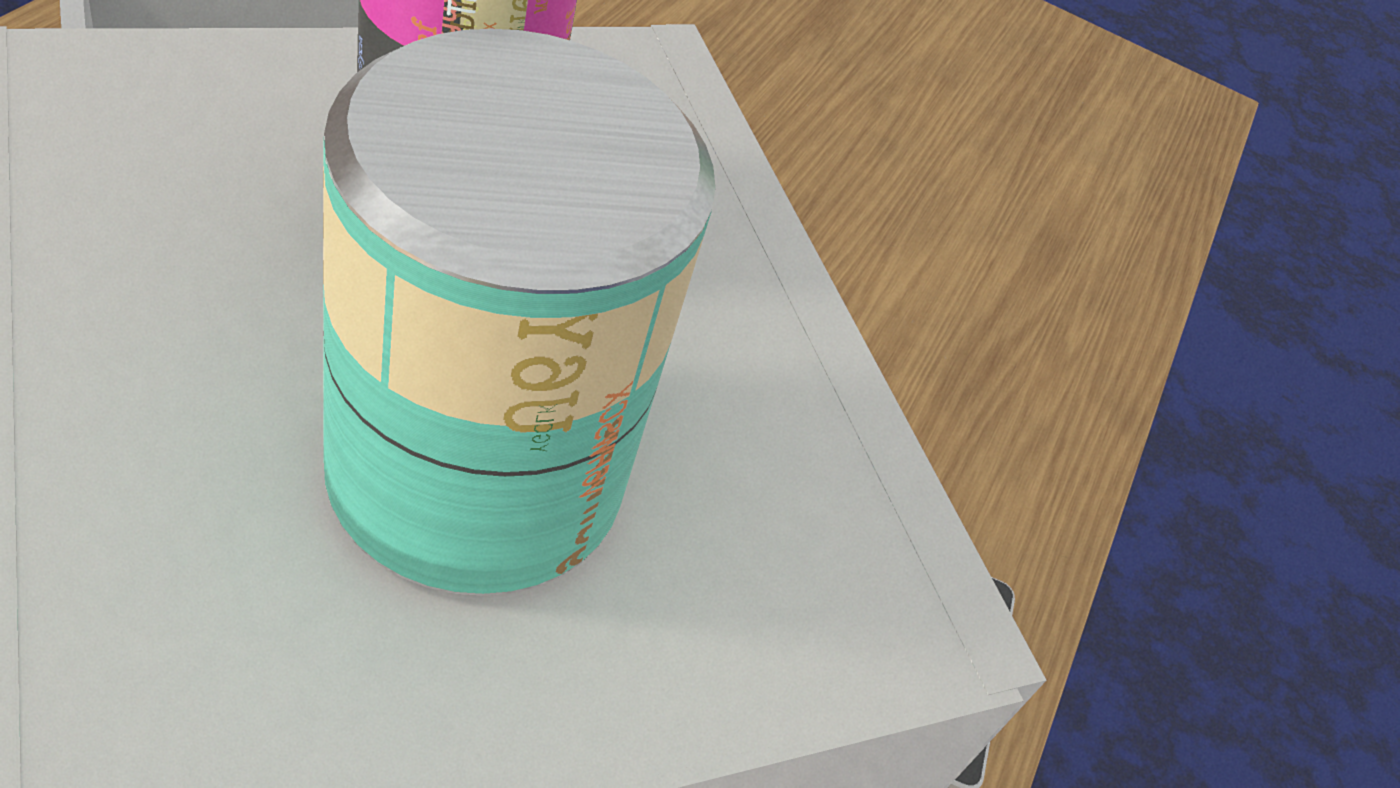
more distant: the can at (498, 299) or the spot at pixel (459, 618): The spot at pixel (459, 618).
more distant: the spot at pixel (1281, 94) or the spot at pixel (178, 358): The spot at pixel (1281, 94).
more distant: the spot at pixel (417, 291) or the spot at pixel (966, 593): The spot at pixel (966, 593).
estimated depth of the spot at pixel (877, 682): 30.3 centimeters.
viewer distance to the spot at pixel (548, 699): 28.1 centimeters.
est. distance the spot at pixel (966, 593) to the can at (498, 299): 16.7 centimeters.
